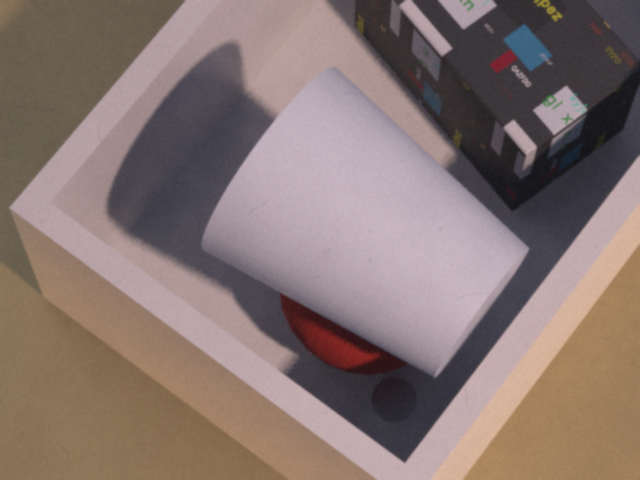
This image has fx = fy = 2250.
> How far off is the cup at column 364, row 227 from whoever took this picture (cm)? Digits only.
85.6
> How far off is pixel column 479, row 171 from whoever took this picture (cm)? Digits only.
102.7
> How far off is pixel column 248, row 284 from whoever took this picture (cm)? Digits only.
101.3
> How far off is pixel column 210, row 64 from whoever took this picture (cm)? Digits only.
97.2
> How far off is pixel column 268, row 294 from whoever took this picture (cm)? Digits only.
101.1
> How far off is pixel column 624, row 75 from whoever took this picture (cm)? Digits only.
96.5
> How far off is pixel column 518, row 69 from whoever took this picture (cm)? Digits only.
96.6
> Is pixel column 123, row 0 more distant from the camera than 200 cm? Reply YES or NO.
NO.
